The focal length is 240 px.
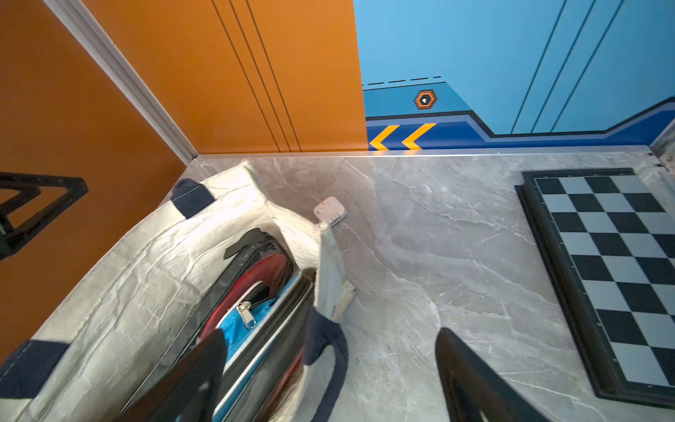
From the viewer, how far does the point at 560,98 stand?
1.528 feet

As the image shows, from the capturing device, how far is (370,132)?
618 mm

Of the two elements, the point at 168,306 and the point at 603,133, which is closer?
the point at 168,306

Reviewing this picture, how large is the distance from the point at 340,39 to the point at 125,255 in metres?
0.486

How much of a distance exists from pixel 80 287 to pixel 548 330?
56.0 centimetres

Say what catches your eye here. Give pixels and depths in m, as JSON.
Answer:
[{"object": "cream-white canvas bag", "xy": [121, 263], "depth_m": 0.251}, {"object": "black zipped paddle case", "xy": [280, 328], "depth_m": 0.247}, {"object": "small white rounded case", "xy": [329, 211], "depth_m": 0.524}, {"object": "black-and-grey chequered board", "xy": [602, 263], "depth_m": 0.330}]

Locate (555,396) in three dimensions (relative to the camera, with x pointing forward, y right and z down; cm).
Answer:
(29.1, 27.7, 21.8)

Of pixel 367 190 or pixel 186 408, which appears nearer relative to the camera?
pixel 186 408

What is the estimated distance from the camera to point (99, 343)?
0.774ft

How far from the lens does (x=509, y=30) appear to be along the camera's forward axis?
406 mm

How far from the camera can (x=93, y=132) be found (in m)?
0.584

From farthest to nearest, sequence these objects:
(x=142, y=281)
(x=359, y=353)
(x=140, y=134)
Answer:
(x=140, y=134) > (x=359, y=353) > (x=142, y=281)

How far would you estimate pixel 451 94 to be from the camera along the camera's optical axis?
1.655 feet

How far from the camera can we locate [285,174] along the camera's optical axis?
2.123ft

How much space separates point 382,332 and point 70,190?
418 millimetres

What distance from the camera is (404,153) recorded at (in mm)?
601

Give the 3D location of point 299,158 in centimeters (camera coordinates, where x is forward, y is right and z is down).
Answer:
(67.9, -8.9, -13.1)
